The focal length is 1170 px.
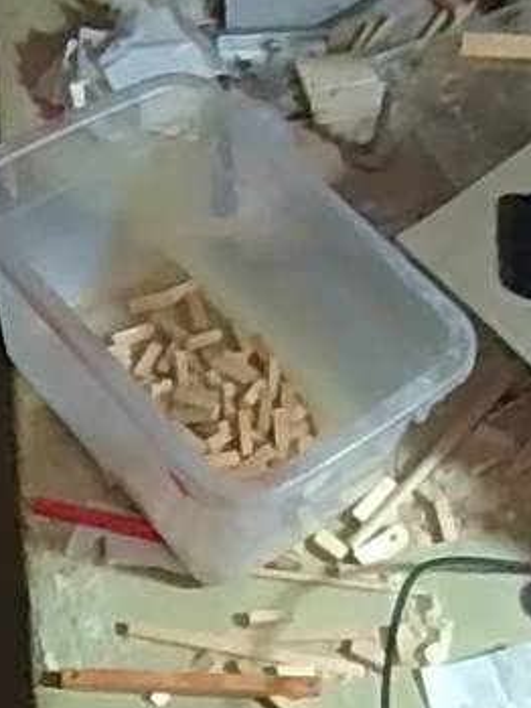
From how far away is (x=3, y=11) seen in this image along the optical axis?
90.8 cm

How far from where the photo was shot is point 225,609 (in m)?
0.673

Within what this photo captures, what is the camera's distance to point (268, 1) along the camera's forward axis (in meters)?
0.923

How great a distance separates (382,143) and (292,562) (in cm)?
30.3

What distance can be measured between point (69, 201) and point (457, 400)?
29.2cm

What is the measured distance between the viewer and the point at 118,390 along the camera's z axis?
1.943 feet

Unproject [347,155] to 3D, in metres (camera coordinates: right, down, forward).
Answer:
(0.057, -0.137, 0.855)

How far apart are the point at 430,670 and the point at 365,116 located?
1.330ft

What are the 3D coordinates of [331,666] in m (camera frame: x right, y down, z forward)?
(0.038, 0.180, 0.660)

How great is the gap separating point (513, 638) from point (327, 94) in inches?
16.27

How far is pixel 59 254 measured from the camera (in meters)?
0.788

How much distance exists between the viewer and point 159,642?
2.159 feet

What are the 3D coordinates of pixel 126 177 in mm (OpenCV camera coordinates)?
(-96, -119, 828)

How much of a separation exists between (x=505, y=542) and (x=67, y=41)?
46.9cm

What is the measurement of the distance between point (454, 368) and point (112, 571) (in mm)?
233

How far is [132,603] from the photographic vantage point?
2.196 feet

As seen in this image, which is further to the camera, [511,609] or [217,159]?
[217,159]

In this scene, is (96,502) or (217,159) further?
(217,159)

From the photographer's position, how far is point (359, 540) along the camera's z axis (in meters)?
0.704

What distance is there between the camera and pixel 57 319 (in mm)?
607
